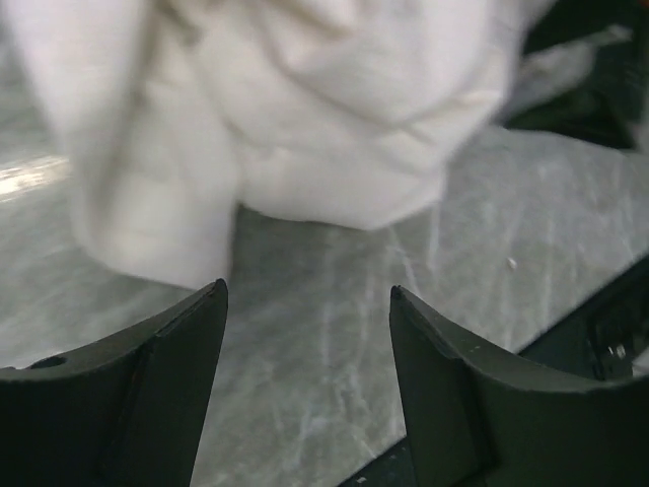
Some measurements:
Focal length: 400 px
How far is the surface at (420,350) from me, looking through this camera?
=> 103 millimeters.
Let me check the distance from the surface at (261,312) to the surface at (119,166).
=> 105 millimeters.
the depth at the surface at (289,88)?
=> 182 millimeters.
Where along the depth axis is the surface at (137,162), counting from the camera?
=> 192 millimeters.
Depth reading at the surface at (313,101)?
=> 185 millimeters.
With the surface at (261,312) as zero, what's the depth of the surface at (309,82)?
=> -68 millimeters.
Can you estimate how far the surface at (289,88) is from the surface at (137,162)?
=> 82 millimeters.
